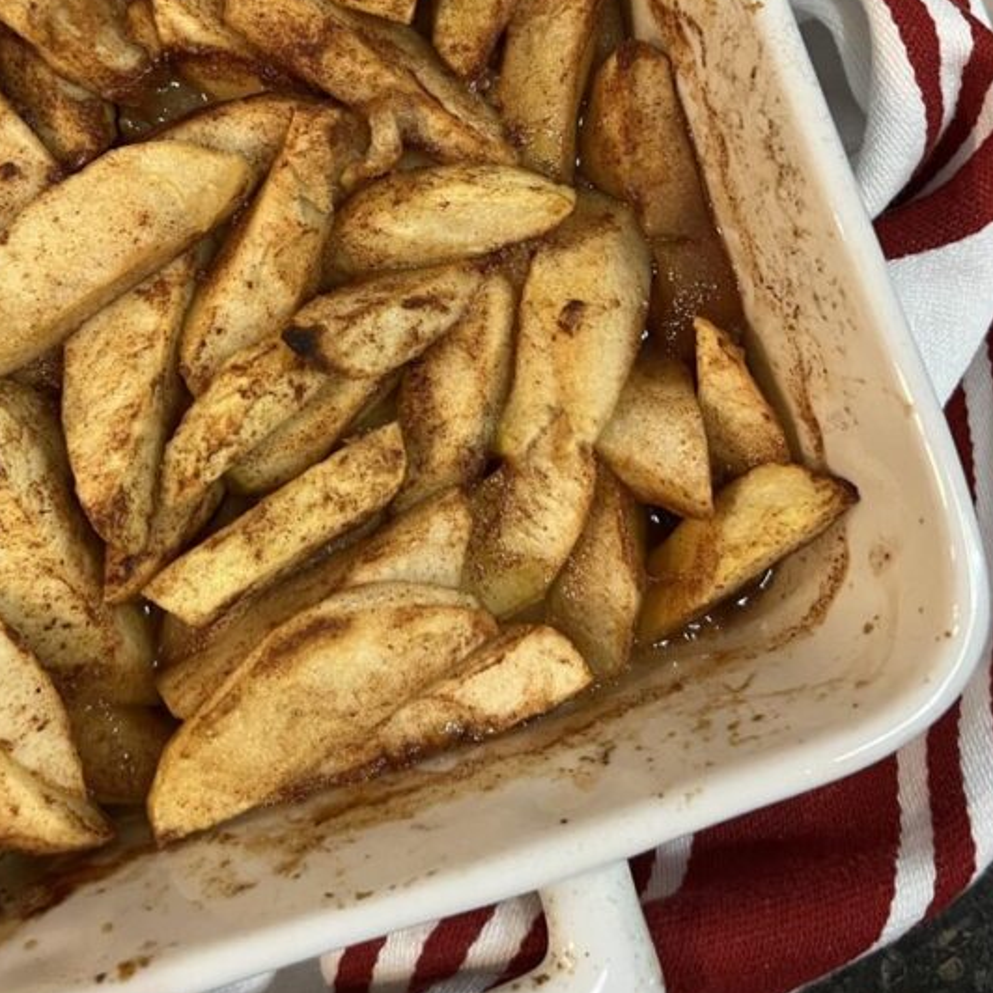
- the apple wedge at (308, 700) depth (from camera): 43.7 centimetres.
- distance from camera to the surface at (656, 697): 45.8 centimetres.
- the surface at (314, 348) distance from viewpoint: 44.6 centimetres.
